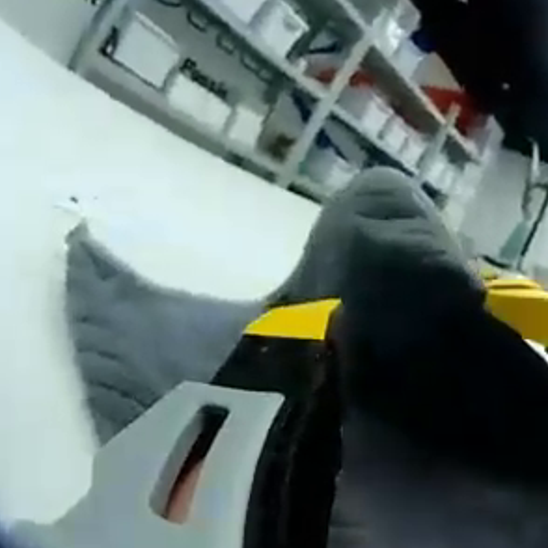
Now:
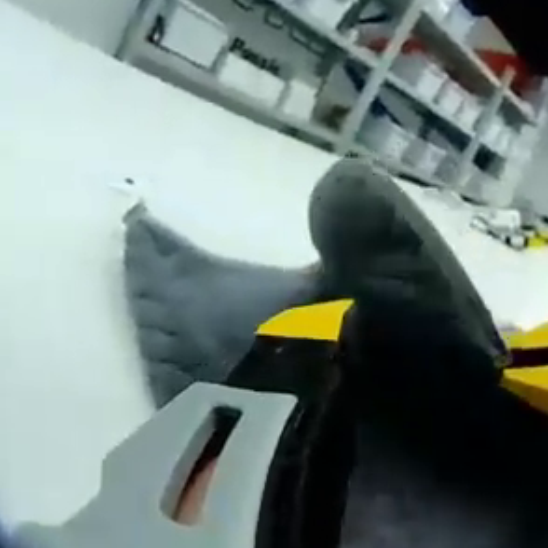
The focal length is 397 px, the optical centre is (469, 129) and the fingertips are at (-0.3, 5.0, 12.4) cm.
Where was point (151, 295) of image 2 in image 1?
[92, 319]
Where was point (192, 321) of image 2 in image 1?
[133, 345]
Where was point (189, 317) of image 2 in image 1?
[129, 341]
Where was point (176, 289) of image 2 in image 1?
[116, 313]
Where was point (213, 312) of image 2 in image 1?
[154, 337]
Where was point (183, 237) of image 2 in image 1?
[123, 263]
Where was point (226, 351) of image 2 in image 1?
[166, 376]
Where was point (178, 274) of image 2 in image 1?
[118, 299]
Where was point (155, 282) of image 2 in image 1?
[96, 305]
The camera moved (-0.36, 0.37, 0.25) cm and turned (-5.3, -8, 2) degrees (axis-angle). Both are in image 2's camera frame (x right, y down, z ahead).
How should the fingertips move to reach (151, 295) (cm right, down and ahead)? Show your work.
In image 1: (92, 319)
Lens distortion: too large to triangulate
Depth by eye ≈ 14.0 cm
Right of the camera ≈ -16.2 cm
Down from the camera ≈ 8.5 cm
From the fingertips = (right, down, depth) - fingertips = (-16.2, 8.5, 14.0) - (-0.3, 5.0, 12.4) = (-15.9, 3.5, 1.6) cm
Between the fingers? no
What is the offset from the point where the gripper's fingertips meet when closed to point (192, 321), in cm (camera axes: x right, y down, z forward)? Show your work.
In image 1: (133, 345)
Lens distortion: too large to triangulate
Depth by eye ≈ 14.7 cm
Right of the camera ≈ -14.0 cm
Down from the camera ≈ 9.7 cm
From the fingertips = (right, down, depth) - fingertips = (-14.0, 9.7, 14.7) - (-0.3, 5.0, 12.4) = (-13.7, 4.7, 2.3) cm
Between the fingers? no
